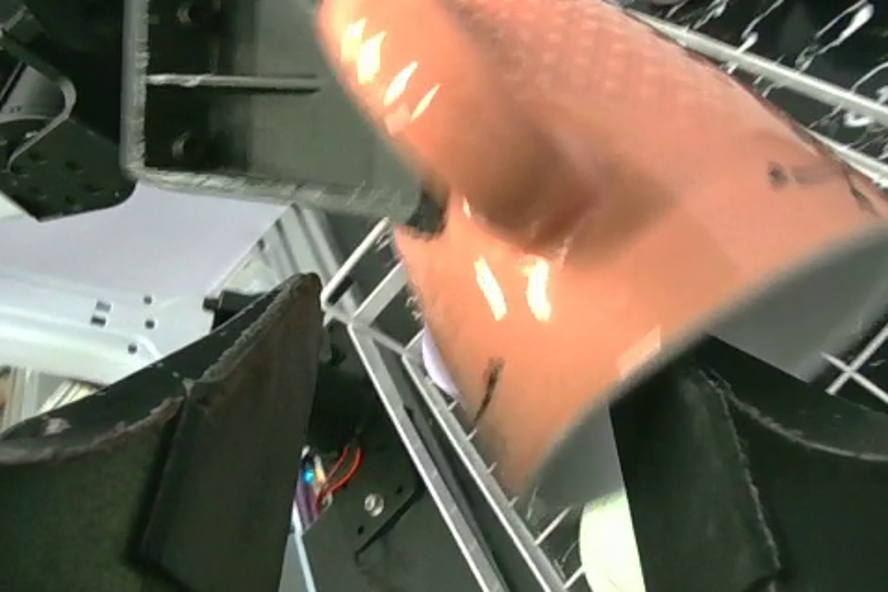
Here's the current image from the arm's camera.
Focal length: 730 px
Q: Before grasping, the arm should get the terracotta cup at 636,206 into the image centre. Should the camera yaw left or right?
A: right
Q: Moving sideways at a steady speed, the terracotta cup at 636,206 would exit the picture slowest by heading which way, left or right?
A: left
